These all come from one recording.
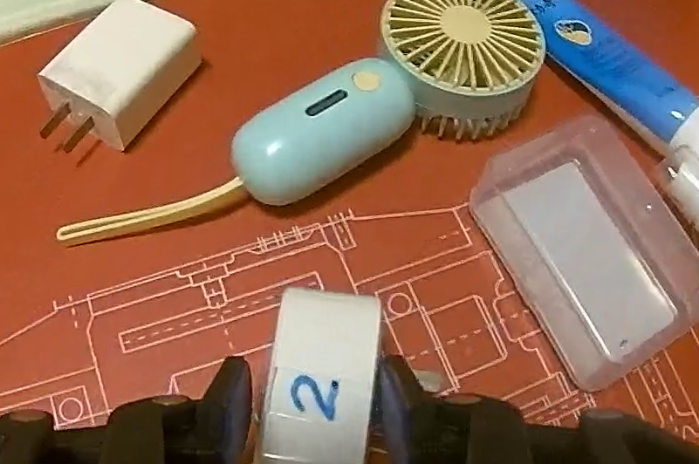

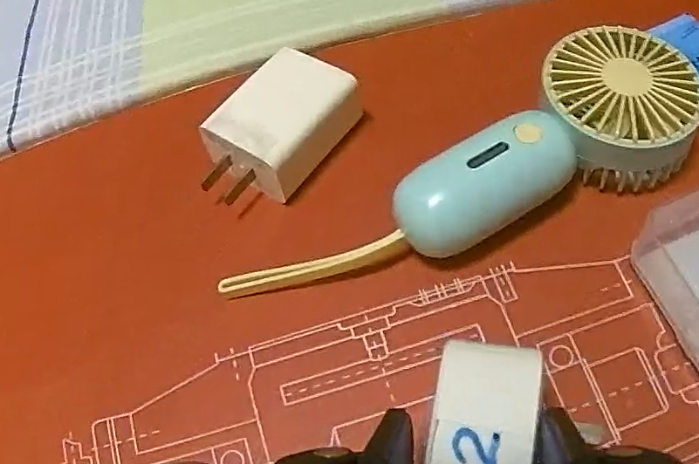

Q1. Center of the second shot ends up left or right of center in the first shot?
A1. left

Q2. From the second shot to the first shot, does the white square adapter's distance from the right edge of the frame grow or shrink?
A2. grow

